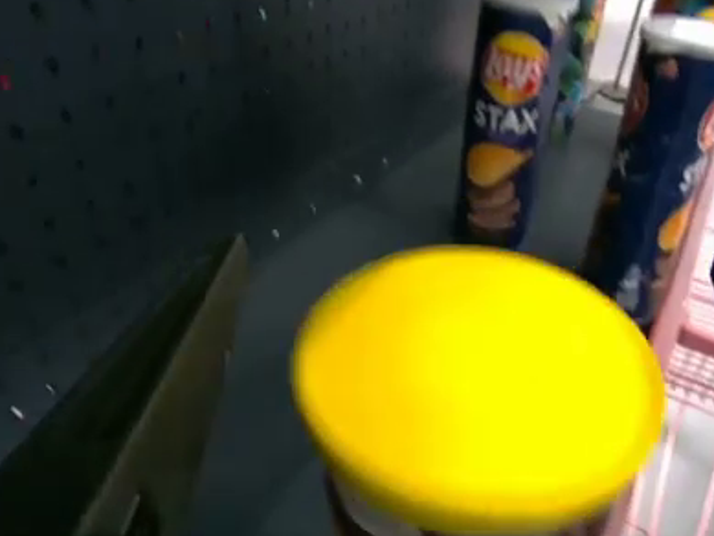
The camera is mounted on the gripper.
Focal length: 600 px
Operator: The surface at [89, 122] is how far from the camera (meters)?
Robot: 0.341 meters
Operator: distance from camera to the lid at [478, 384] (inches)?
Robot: 4.6 inches
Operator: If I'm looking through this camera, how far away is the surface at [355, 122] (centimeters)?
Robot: 57.6 centimeters
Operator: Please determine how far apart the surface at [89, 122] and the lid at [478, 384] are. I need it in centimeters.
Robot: 29.5 centimeters
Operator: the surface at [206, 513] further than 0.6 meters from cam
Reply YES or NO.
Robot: NO
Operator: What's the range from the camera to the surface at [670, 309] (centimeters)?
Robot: 43.9 centimeters
